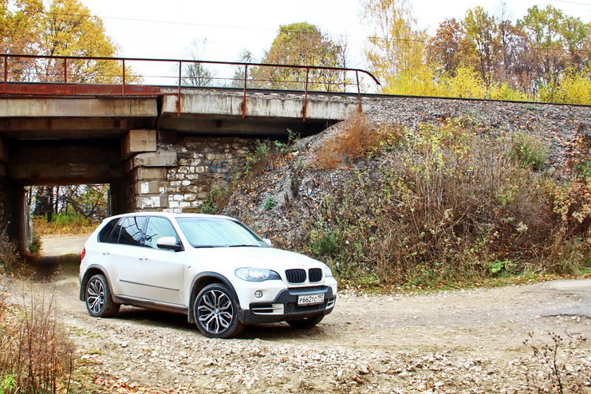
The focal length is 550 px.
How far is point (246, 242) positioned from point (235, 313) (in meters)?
1.51

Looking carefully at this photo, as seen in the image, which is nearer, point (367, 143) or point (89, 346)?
point (89, 346)

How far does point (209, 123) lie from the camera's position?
634 inches

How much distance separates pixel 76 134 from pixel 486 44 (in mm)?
33942

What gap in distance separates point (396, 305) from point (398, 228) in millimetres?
2735

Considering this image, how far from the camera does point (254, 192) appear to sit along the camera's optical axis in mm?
15396

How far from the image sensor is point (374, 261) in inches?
474

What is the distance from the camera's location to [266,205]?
47.5ft

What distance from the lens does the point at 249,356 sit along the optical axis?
5815 millimetres

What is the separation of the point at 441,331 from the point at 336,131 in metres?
9.15

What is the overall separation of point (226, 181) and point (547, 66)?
3359 cm

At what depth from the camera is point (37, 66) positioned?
30.1 m

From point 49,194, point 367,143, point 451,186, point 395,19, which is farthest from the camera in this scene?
point 49,194

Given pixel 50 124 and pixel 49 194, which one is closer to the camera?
pixel 50 124

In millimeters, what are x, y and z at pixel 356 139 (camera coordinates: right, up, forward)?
(1635, 1564, 15003)

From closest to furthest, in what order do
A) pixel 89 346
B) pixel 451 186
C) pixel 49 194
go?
pixel 89 346, pixel 451 186, pixel 49 194

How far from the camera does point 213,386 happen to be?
4.99 m

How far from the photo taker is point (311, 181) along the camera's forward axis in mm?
14278

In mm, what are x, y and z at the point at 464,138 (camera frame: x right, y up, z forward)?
(4435, 1541, 14649)

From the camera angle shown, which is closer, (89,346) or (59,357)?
(59,357)

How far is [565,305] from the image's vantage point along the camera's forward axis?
869 centimetres

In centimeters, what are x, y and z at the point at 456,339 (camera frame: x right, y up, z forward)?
(203, -179, 706)

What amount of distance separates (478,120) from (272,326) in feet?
36.3
